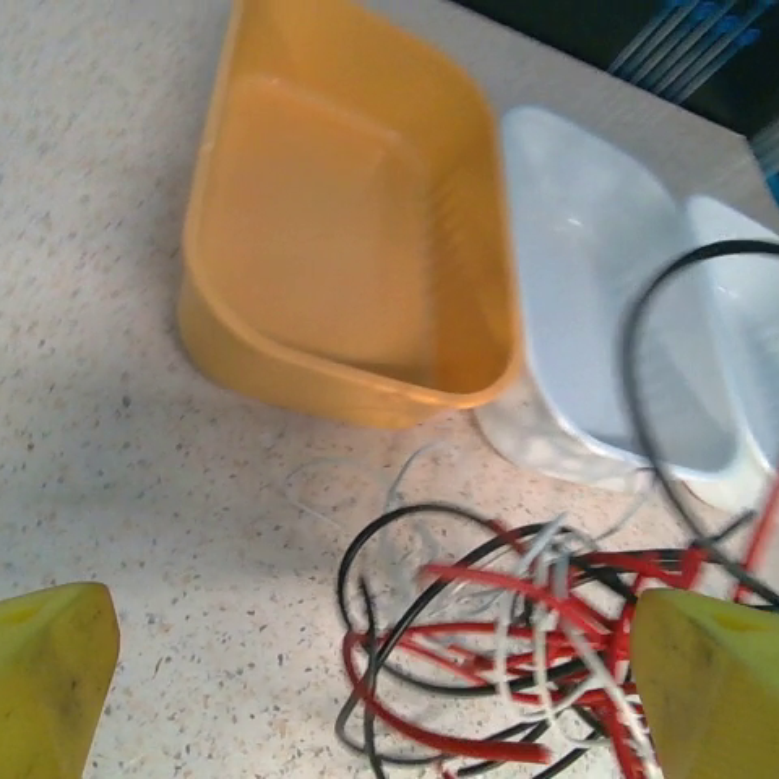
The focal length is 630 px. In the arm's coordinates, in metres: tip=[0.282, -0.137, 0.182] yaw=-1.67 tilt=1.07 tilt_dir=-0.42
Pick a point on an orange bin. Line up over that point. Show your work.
Orange bin: at (348, 296)
Spot straight below the gripper: (139, 687)
Error right in the picture ~ 0.076 m
Error up in the picture ~ 0.198 m
Picture right, in the arm's axes = (cos(yaw), sin(yaw)) = (cos(-1.67), sin(-1.67)) = (-0.099, -0.995)
Picture up, in the arm's axes = (-sin(yaw), cos(yaw)) = (0.995, -0.099)
Move = error right * picture right + error up * picture up = 0.076 * (-0.099, -0.995) + 0.198 * (0.995, -0.099) = (0.189, -0.095) m
New position = tip + move = (0.282, -0.137) + (0.189, -0.095) = (0.471, -0.232) m
Length of the move = sqrt(0.189**2 + (-0.095)**2) = 0.212 m
Already lined up (within 0.02 m)? 0.212 >= 0.02, so no
